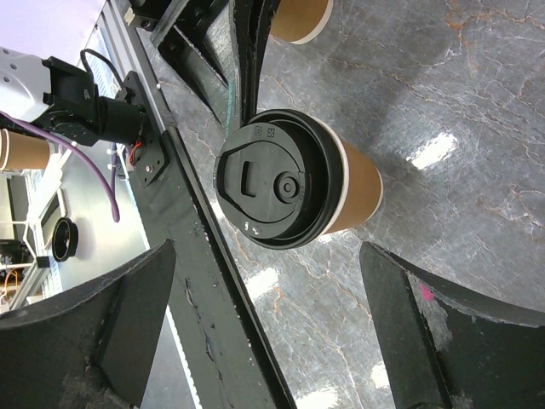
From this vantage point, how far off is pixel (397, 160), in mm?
266 mm
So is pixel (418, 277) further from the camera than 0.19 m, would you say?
no
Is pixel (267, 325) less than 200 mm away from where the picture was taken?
no
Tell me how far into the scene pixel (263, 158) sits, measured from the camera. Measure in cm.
20.4 cm
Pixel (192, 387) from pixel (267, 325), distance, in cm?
15.4 cm
